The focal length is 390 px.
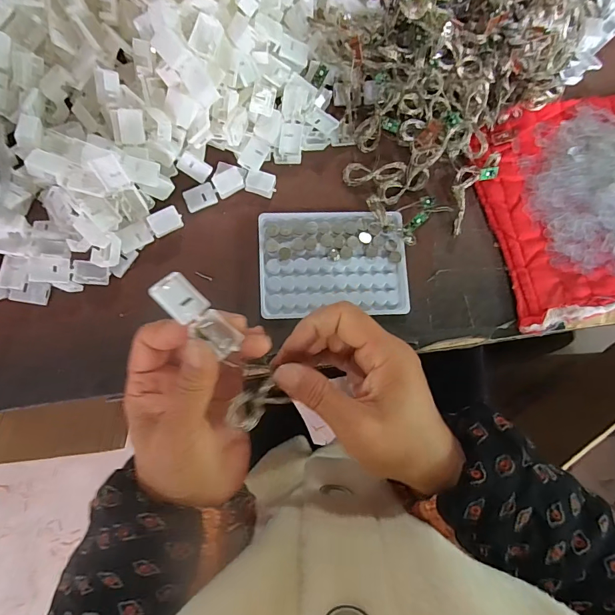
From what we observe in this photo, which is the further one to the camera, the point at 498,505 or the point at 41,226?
the point at 41,226

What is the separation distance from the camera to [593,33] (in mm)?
403

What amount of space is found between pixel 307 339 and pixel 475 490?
128mm

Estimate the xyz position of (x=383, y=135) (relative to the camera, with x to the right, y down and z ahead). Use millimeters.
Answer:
(74, -167, 379)

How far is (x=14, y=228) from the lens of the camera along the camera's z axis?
308 mm

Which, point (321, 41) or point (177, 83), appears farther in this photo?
point (321, 41)

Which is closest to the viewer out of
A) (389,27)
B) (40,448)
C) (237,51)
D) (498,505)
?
(498,505)

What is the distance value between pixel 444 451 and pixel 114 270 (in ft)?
0.941

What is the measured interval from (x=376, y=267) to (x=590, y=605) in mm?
267

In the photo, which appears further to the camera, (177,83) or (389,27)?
(389,27)

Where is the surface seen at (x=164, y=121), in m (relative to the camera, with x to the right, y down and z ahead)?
(-0.111, -0.145, 0.305)

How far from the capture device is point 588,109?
0.390 metres

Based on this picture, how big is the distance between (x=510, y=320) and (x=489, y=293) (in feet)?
0.099

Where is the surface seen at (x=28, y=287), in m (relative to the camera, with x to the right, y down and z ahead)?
(-0.229, -0.017, 0.322)

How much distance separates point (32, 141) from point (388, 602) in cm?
38.9

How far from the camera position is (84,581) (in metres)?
0.233

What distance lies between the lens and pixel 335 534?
0.236 meters

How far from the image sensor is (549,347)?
2.686 feet

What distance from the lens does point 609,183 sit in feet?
1.198

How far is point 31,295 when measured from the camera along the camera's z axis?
32.4 centimetres

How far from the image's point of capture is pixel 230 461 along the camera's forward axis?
24.9 centimetres

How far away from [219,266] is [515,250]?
271 millimetres

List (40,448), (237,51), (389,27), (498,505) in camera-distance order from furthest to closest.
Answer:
(40,448), (389,27), (237,51), (498,505)
